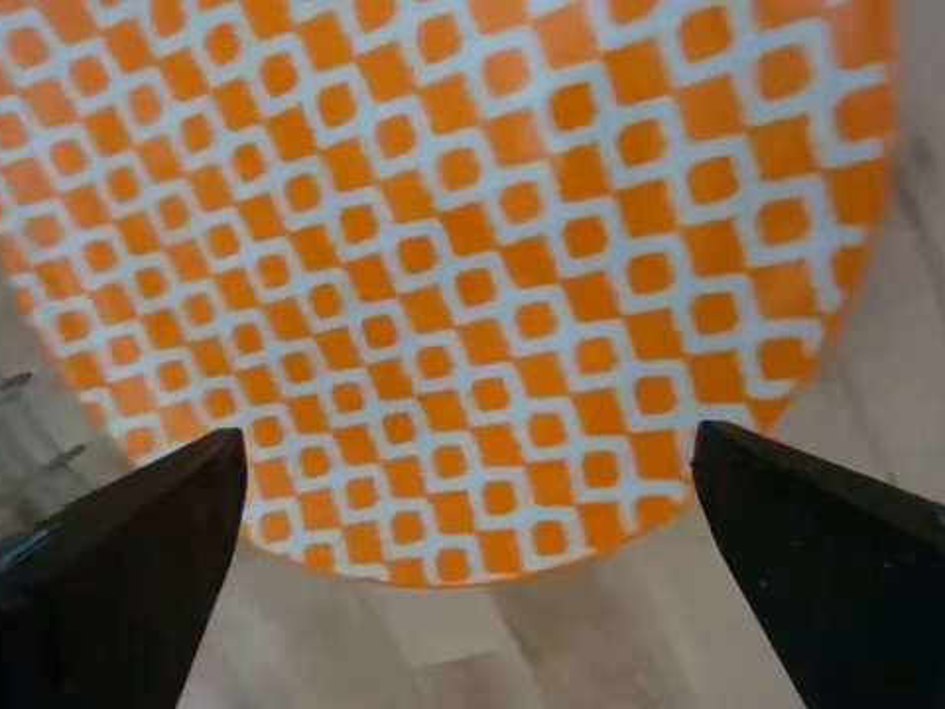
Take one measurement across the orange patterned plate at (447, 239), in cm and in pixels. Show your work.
Actual size ≈ 21.2 cm
Edges: (18, 293), (851, 293)
Apparent size = 851 - 18 = 833 px
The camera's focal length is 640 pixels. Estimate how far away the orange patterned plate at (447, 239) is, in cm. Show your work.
Depth = focal length × actual size / apparent size = 640 × 21.2 / 833 = 16.3 cm
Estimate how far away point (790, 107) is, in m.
0.123
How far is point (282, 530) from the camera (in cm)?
19.0
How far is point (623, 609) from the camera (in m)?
0.186
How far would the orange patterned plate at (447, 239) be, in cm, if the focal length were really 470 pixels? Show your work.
Depth = focal length × actual size / apparent size = 470 × 21.2 / 833 = 12.0 cm
